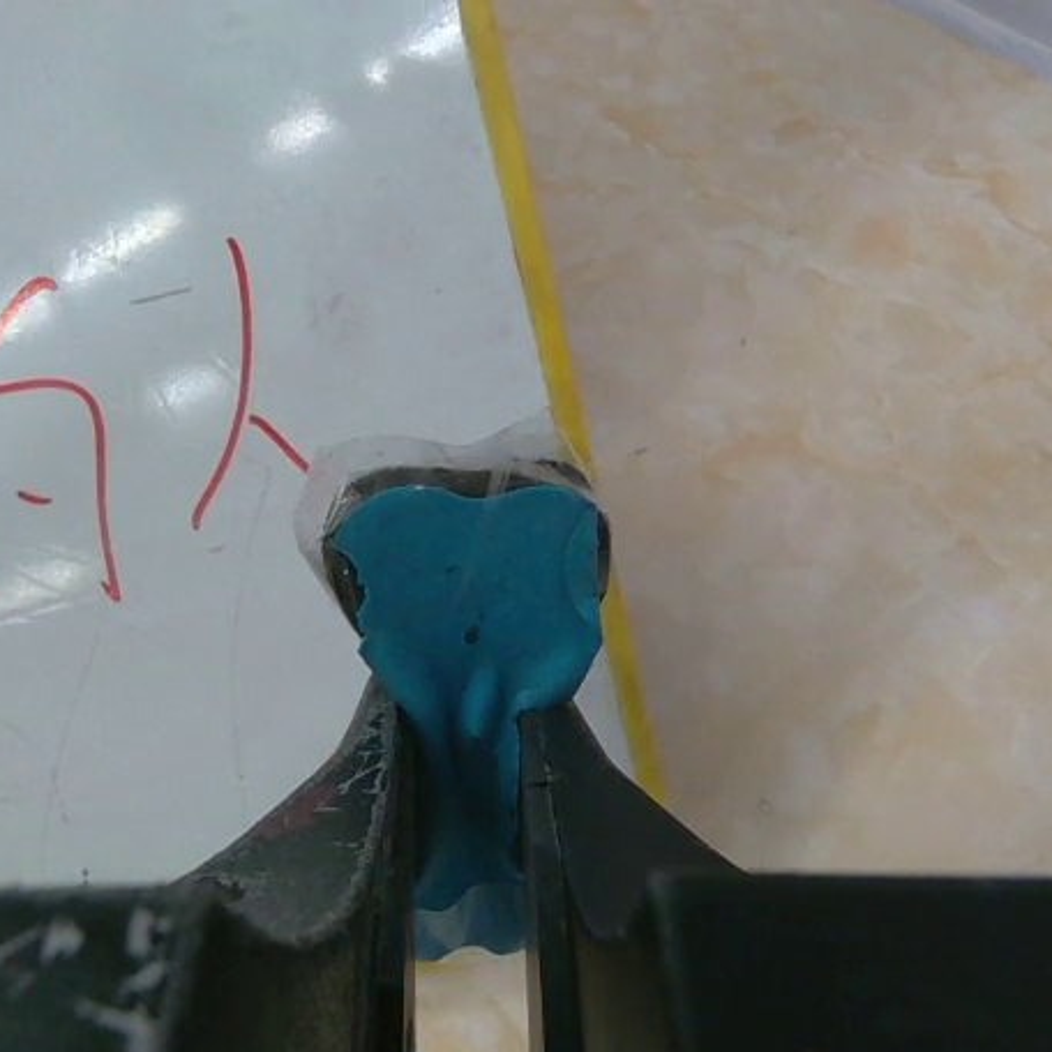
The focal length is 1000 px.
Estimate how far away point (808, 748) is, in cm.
29.2
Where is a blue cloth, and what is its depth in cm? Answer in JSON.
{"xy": [478, 566], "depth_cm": 12.0}
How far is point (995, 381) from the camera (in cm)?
34.4
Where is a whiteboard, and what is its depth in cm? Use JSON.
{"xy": [3, 264], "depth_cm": 18.0}
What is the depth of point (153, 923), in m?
0.035
